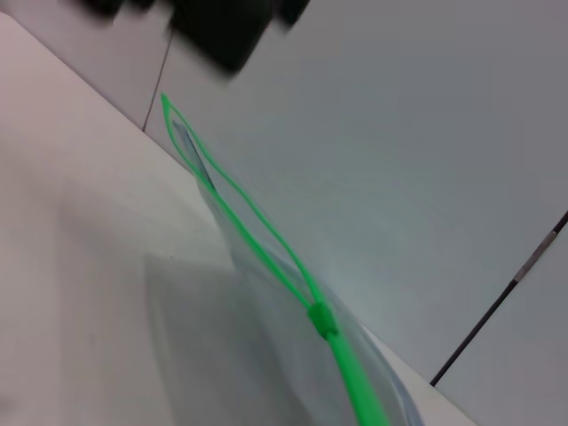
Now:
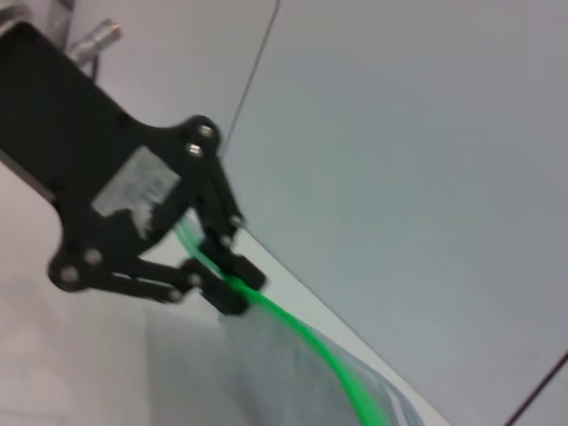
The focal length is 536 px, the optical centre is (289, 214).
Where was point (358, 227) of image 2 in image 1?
[303, 161]
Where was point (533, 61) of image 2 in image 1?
out of view
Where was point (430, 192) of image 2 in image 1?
[377, 120]
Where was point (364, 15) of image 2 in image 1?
out of view
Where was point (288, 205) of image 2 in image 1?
[230, 141]
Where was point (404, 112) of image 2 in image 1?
[349, 33]
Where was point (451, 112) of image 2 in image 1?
[398, 31]
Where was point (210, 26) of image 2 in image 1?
out of view
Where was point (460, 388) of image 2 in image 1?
[407, 320]
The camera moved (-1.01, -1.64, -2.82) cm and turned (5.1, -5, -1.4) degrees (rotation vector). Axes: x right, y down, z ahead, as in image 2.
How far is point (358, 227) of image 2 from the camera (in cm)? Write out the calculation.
In image 1: (303, 161)
Lens distortion: small
With the camera's turn undone = (303, 161) rotated by (-5.1, 5, 1.4) degrees = (351, 210)
Disparity in y = 210 − 227 = -17 px
Pixels from centre = 210 − 214 = -4 px
Depth = (focal length × move down − pixels from centre × move ahead) ÷ disparity = (536 × (-1.64) − (-4) × (-2.82)) ÷ (-17) = (-879.04 − 11.28) ÷ (-17) = -890.32 ÷ (-17) = 52.4 cm
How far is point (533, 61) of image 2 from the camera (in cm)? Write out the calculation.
In image 1: out of view, so can't triangulate
Depth by eye ≈ 40.5 cm
